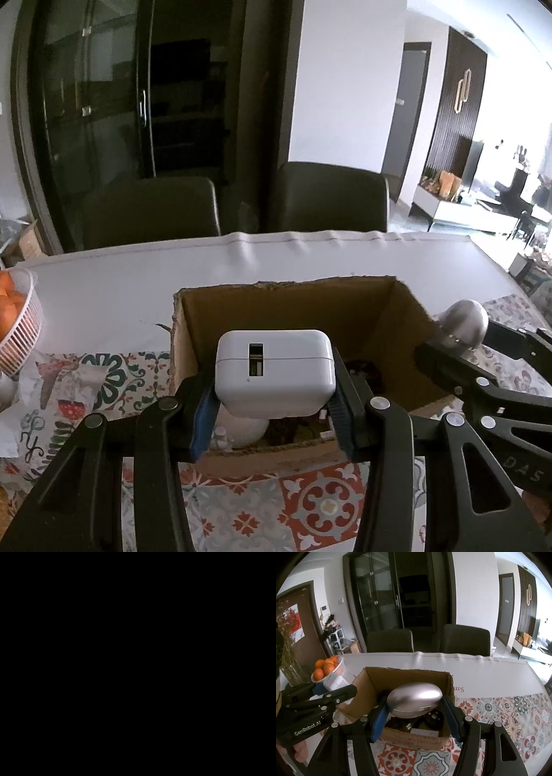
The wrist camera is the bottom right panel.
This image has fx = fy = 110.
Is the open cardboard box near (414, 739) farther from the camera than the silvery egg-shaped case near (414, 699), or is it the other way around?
the open cardboard box
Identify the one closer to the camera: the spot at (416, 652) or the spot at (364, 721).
the spot at (364, 721)
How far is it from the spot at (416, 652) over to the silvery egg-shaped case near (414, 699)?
52.7 cm
